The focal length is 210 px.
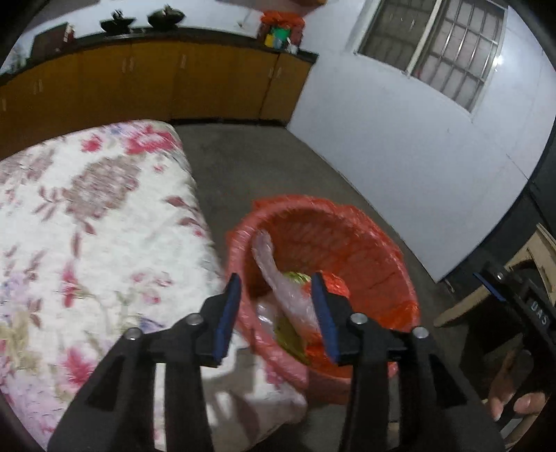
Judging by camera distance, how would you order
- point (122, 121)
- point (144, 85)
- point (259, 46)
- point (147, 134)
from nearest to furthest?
point (147, 134) < point (144, 85) < point (122, 121) < point (259, 46)

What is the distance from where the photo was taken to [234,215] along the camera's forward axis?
39.41 inches

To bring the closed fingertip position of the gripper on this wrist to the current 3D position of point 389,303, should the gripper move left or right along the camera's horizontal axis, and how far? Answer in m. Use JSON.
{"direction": "right", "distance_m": 0.185}

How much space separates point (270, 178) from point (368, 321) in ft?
4.20

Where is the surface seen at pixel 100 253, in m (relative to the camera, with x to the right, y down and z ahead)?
(-0.186, 0.028, 0.167)

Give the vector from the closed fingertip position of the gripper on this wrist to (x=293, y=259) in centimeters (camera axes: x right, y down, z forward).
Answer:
(3.2, 2.5, 26.8)

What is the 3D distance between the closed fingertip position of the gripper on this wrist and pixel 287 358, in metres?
0.09

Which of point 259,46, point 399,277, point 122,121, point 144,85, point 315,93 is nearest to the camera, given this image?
point 399,277

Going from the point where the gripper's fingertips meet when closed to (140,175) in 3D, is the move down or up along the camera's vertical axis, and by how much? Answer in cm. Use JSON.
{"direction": "up", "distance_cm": 11.0}

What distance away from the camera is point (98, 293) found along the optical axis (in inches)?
5.54

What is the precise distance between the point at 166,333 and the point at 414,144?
1501 millimetres

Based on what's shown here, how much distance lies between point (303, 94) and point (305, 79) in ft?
0.52

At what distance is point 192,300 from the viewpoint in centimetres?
17.3

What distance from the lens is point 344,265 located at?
38.6cm

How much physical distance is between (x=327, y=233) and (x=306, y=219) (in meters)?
0.05

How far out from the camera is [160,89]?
113.0 centimetres

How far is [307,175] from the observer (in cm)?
147.4

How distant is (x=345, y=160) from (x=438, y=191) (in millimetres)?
781

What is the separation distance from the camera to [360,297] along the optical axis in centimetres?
36.0

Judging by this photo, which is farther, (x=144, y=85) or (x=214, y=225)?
(x=144, y=85)

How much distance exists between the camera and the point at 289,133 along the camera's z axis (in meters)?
1.98

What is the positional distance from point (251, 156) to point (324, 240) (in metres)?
1.20

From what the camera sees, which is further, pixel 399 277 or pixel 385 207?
pixel 385 207

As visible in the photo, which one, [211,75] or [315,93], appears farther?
[315,93]

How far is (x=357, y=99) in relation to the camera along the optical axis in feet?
4.39

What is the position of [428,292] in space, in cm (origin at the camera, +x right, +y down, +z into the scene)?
(94.4, 40.4, 103.5)

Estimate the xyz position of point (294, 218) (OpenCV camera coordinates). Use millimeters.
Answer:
(29, -13, 334)
